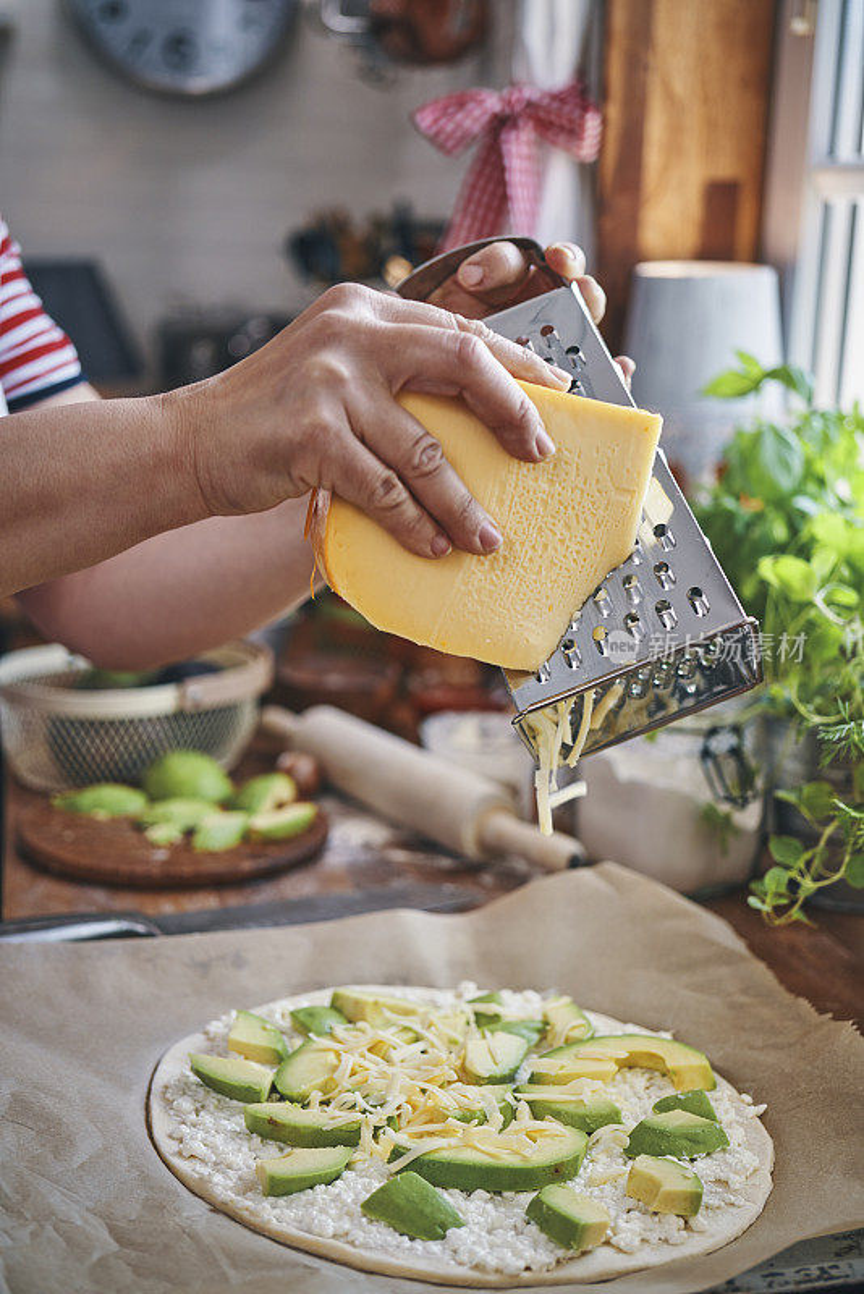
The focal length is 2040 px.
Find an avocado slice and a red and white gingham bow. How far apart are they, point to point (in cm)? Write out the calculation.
Avocado slice: at (504, 1165), depth ≈ 94.8 cm
Red and white gingham bow: at (507, 149), depth ≈ 172.5 cm
Gap in the image plane ≈ 66.4 cm
Depth gap = 172.5 − 94.8 = 77.7 cm
Total distance = √(gap in the image plane² + depth gap²) = √(66.4² + 77.7²) = 102.2 cm
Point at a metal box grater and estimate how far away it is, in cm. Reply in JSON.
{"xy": [652, 592], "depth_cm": 91.7}
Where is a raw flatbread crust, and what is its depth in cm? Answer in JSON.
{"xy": [448, 1270], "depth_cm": 90.7}
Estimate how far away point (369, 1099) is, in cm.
101.8
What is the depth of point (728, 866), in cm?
127.2
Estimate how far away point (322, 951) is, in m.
1.21
